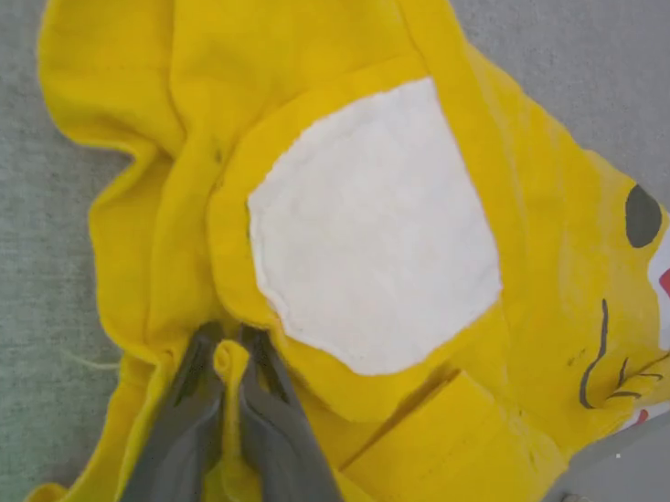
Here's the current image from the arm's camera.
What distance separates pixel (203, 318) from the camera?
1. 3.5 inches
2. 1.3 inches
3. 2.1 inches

1

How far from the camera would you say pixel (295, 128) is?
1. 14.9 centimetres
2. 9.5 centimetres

2

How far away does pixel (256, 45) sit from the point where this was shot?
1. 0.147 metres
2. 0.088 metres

2

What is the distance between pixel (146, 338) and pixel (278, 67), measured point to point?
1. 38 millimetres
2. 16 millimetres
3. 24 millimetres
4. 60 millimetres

4

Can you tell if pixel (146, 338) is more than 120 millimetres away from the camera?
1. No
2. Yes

1

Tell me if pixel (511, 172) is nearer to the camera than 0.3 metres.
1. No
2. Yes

2

